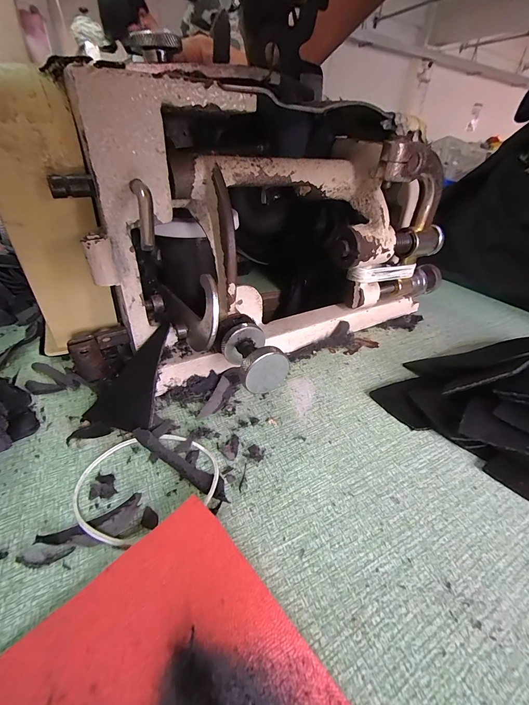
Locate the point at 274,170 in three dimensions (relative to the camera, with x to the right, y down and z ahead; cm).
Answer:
(0.5, -10.1, 17.0)

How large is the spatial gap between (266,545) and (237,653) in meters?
0.04

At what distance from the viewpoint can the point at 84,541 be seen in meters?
0.11

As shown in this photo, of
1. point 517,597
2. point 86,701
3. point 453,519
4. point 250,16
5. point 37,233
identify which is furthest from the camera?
point 250,16

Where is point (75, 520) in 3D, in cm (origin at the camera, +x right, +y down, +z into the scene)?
(-7.4, 6.6, 12.0)

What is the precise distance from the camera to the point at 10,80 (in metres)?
0.12

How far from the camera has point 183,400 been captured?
0.583ft

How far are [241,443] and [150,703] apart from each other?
0.09m

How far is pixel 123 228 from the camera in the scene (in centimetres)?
14.5

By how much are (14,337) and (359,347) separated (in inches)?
10.00

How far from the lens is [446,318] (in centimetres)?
27.5

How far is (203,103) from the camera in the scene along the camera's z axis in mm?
136

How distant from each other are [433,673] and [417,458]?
0.08m

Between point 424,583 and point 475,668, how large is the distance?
0.02 m

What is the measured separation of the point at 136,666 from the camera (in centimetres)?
8.5

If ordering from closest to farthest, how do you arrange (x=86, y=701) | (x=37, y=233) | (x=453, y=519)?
1. (x=86, y=701)
2. (x=453, y=519)
3. (x=37, y=233)

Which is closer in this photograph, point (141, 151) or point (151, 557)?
point (151, 557)

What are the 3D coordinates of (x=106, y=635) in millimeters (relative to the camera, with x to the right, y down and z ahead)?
(-46, 83, 90)

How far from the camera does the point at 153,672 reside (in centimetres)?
8.4

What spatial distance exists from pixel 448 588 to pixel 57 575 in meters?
0.13

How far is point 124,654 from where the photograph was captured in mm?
87

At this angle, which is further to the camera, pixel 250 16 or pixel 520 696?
pixel 250 16

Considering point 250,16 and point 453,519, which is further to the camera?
point 250,16
